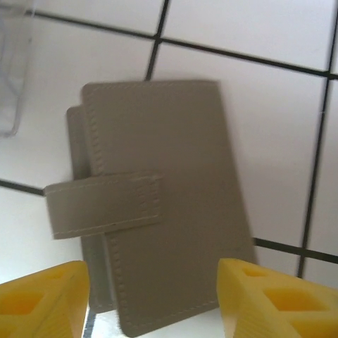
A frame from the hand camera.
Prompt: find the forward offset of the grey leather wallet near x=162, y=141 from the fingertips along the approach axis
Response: Roughly 5.3 centimetres.

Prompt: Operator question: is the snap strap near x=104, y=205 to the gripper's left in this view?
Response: Yes.

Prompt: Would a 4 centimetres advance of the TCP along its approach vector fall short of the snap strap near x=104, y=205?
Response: No.

